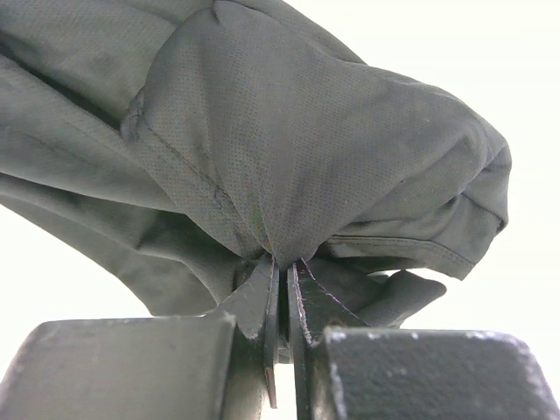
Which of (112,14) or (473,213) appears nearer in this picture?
(112,14)

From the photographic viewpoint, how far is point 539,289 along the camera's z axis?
256mm

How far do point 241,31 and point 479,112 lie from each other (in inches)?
5.44

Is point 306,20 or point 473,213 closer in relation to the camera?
point 306,20

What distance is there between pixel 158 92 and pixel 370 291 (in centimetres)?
13.0

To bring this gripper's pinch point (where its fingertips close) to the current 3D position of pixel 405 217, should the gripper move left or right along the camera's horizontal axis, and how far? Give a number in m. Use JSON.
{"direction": "right", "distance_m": 0.054}

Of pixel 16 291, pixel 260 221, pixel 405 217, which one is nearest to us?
pixel 260 221

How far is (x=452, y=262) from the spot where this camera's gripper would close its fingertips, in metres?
0.087

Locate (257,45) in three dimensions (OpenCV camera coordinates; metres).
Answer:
(-0.012, -0.067, 0.135)

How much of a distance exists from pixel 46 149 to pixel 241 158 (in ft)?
0.303

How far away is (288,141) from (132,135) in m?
0.065

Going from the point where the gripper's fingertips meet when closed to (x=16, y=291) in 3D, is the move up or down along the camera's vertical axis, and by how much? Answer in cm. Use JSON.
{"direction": "down", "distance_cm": 3.3}

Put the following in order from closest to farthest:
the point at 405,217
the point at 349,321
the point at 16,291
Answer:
the point at 349,321
the point at 405,217
the point at 16,291

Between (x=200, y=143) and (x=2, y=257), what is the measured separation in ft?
0.568

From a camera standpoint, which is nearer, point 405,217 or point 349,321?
point 349,321

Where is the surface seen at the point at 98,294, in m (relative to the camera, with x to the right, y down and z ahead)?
(-0.129, 0.054, 0.233)

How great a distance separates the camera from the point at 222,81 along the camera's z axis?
0.134 m

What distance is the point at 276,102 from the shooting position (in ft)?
0.442

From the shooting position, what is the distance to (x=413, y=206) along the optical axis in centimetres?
15.2

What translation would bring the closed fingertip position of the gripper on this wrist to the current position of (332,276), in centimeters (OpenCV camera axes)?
(2.3, 1.0, 1.2)

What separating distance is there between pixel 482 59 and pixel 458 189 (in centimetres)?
7.8

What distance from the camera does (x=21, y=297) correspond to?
230 millimetres

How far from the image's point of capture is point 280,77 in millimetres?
136

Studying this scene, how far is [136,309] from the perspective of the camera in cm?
24.0

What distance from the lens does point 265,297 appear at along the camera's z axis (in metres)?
0.093

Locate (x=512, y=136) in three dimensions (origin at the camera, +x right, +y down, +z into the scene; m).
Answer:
(0.131, -0.046, 0.198)

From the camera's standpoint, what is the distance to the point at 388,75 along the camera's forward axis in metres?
0.144
